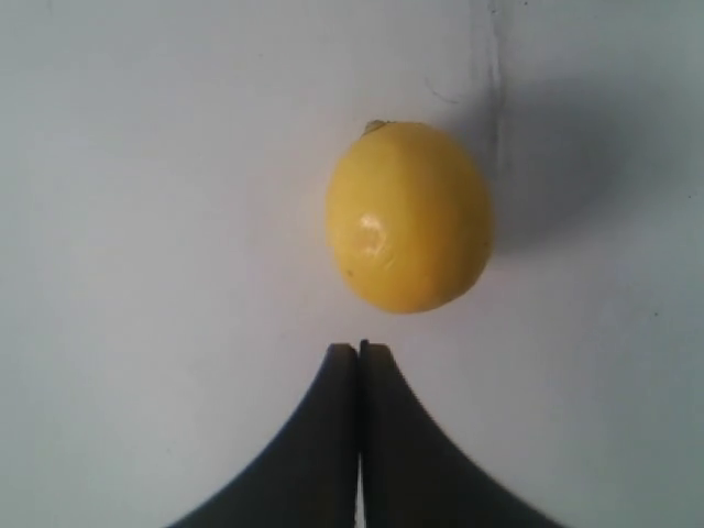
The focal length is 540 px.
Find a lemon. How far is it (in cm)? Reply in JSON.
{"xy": [409, 224], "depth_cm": 16.4}
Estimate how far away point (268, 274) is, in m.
0.215
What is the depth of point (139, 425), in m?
0.216
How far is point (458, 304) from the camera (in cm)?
22.5
